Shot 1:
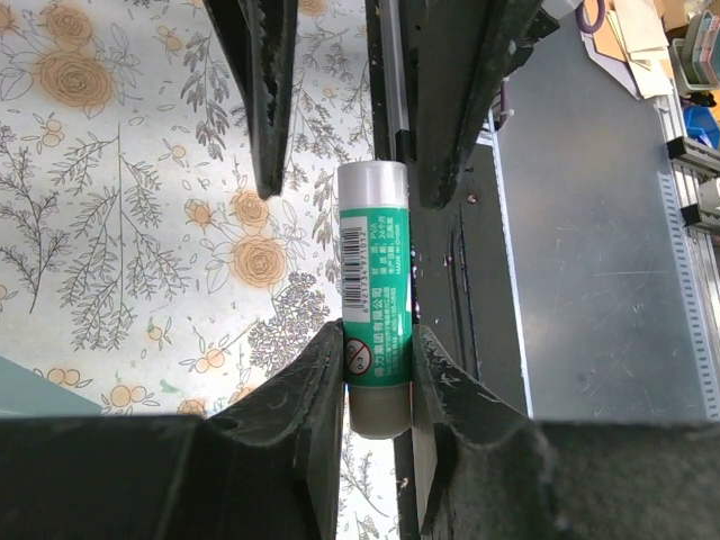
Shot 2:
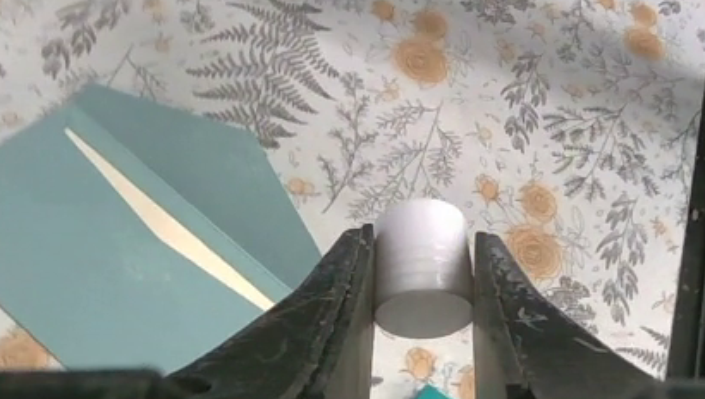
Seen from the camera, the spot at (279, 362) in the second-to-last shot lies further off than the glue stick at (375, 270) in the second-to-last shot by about 23.1 cm.
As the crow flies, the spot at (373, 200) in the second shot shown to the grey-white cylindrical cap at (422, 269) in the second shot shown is 35.6 cm.
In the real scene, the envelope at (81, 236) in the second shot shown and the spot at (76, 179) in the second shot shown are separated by 3.8 cm, point to point.
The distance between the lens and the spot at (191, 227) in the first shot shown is 35.0 cm.
